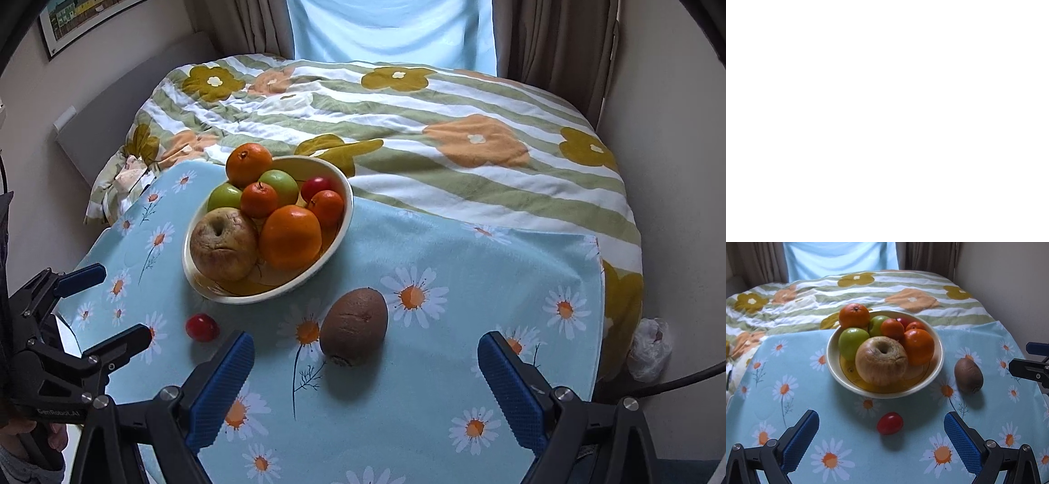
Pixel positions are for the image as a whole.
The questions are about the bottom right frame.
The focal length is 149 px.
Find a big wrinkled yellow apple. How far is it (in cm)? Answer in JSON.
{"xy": [882, 361], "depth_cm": 17.8}
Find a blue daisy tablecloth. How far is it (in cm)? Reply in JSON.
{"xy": [859, 474], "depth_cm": 15.6}
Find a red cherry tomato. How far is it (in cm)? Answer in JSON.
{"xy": [889, 423], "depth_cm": 17.5}
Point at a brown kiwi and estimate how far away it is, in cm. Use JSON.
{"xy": [968, 376], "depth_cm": 20.6}
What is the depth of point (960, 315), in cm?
63.5
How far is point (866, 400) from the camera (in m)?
0.22
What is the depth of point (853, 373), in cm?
24.3
